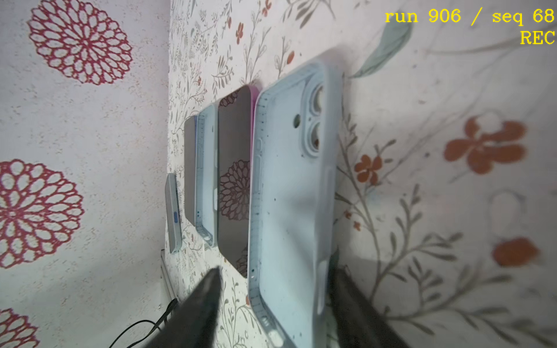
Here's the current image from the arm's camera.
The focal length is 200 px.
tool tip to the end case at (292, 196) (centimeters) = 4.5
